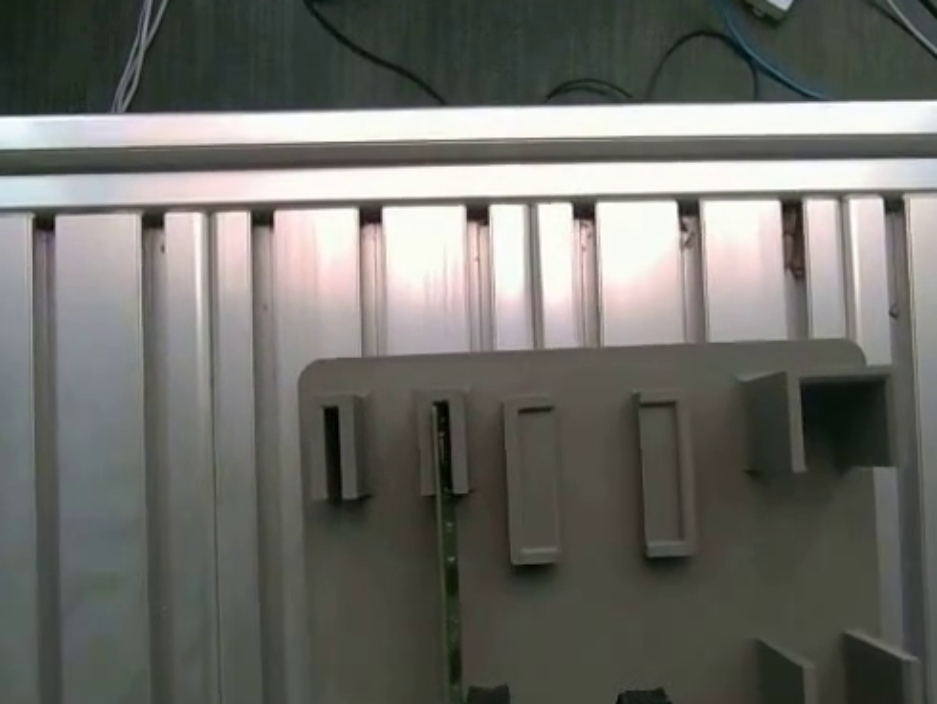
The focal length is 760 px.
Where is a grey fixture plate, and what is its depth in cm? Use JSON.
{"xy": [710, 611], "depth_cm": 27.3}
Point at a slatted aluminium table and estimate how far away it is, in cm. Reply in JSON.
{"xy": [102, 536], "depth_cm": 27.3}
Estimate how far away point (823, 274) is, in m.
0.29
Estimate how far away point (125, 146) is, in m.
0.28
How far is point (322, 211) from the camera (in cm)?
28.1
